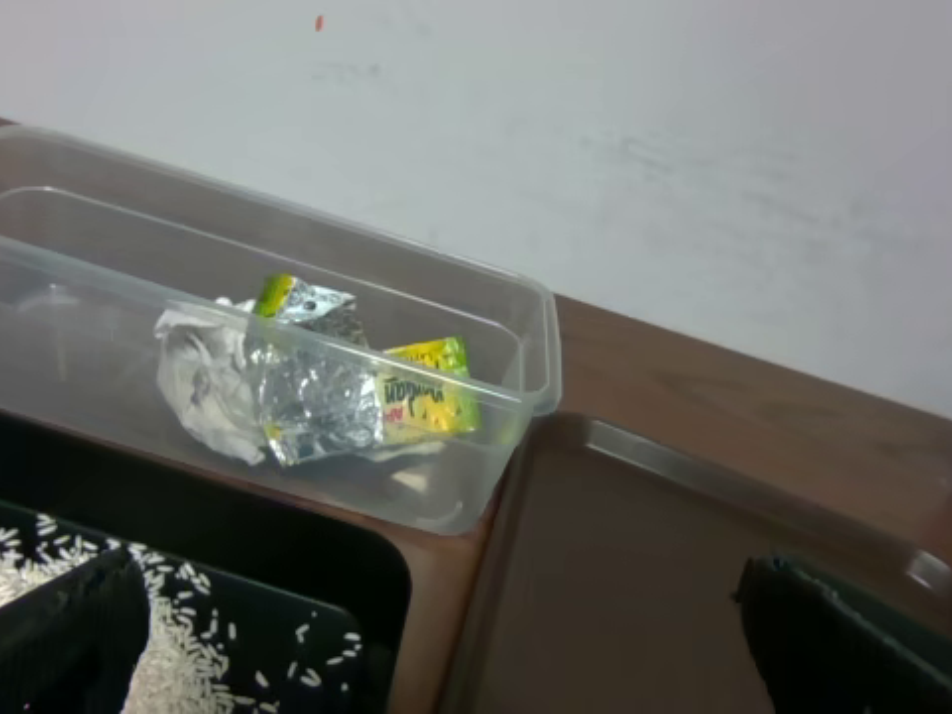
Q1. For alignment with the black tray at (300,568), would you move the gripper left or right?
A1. Left.

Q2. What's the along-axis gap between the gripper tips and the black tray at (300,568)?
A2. 13.4 cm.

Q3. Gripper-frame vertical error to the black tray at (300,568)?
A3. Down by 12.7 cm.

